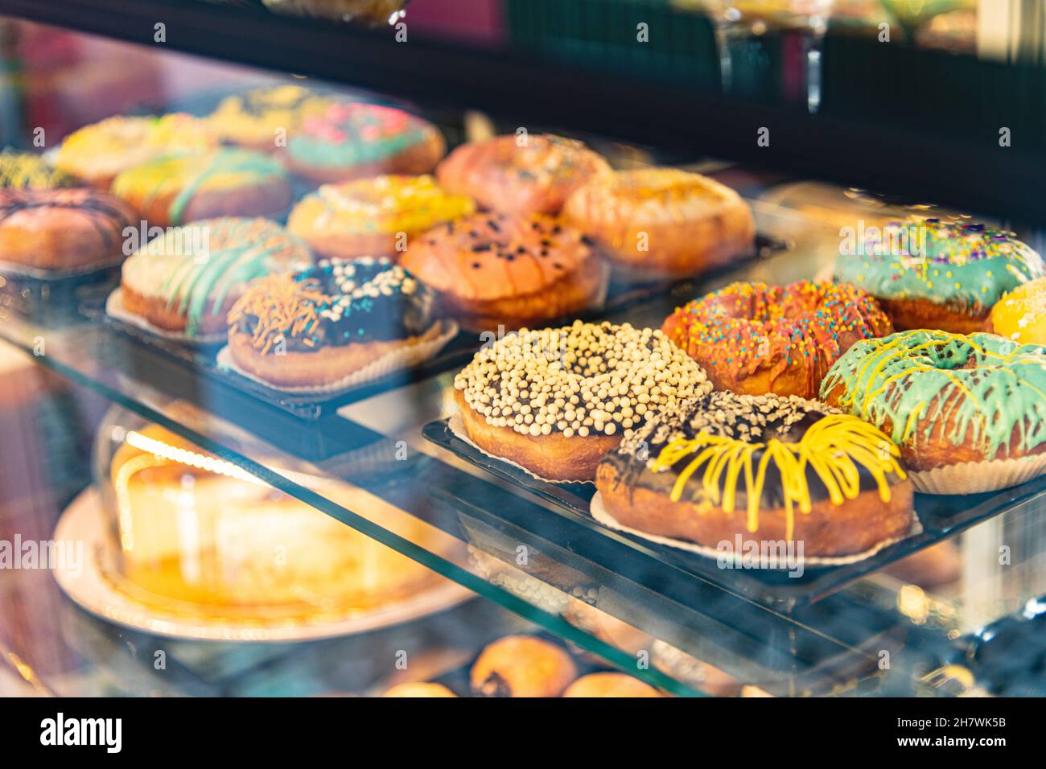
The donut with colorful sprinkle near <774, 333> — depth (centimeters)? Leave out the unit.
67.0

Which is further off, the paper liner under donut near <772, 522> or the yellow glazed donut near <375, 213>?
yellow glazed donut

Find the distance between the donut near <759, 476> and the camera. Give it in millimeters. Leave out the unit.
571

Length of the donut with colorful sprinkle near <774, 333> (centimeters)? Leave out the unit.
8.0

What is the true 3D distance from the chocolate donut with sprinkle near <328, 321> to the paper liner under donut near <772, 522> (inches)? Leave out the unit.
8.9

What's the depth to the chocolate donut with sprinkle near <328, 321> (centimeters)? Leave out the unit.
71.8

